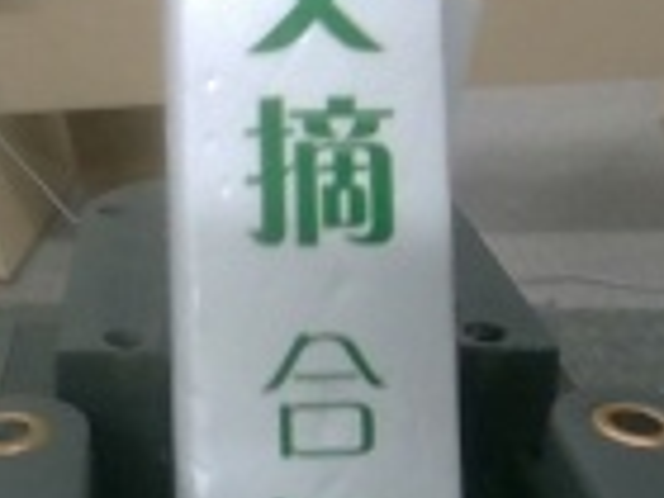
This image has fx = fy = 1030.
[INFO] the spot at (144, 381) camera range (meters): 0.08
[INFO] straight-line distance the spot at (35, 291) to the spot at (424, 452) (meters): 1.74
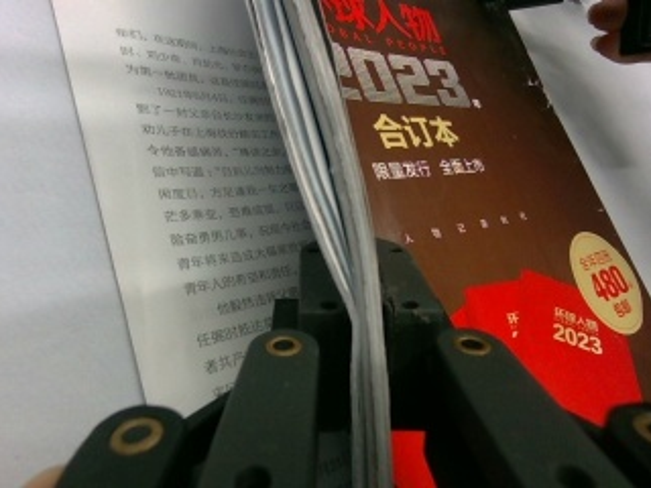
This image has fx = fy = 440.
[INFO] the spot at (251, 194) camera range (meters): 0.13
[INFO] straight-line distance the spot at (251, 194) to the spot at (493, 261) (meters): 0.09
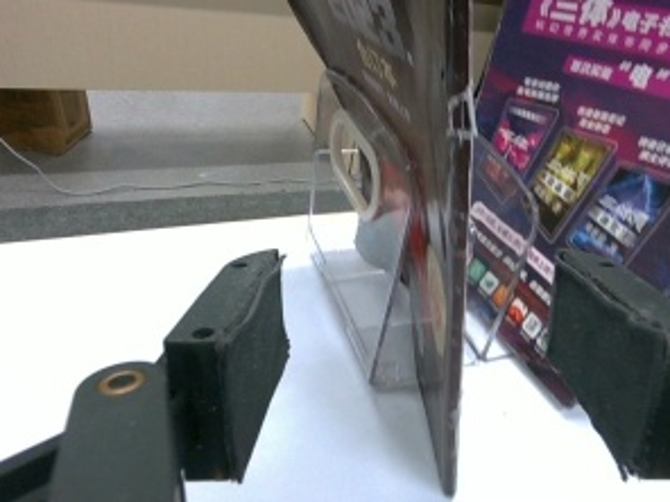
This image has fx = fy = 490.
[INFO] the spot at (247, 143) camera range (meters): 2.01
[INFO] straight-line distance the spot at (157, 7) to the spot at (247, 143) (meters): 0.72
